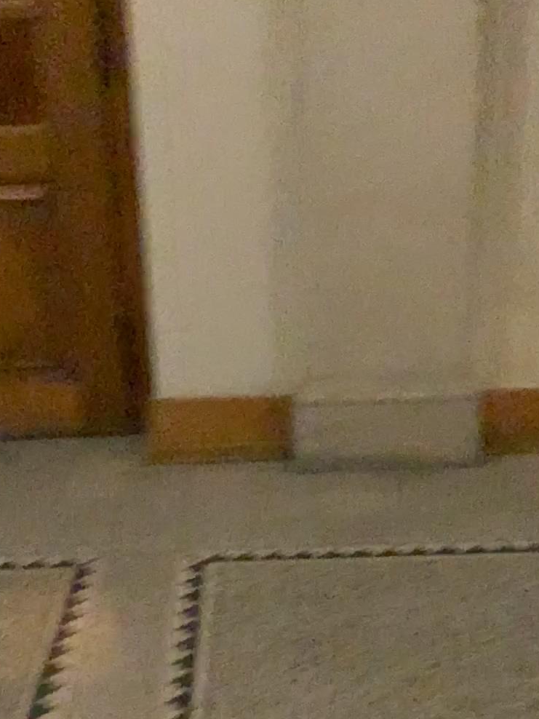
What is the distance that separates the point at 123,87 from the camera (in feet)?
11.8

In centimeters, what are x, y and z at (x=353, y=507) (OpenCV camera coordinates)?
(25, 45, 347)

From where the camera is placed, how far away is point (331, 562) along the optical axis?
3.14m

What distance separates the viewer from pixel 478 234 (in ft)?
12.0

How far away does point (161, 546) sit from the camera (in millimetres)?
3265

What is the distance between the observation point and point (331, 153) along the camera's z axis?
356 cm

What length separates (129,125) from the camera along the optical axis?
3.64 m

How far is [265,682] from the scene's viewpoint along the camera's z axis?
256 centimetres

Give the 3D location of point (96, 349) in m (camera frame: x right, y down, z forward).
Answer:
(-0.59, -0.03, 3.96)

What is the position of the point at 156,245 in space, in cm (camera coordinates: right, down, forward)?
(-38, -37, 390)

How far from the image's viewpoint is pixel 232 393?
3818 millimetres

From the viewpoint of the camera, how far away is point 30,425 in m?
4.15

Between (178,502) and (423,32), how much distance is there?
5.20ft
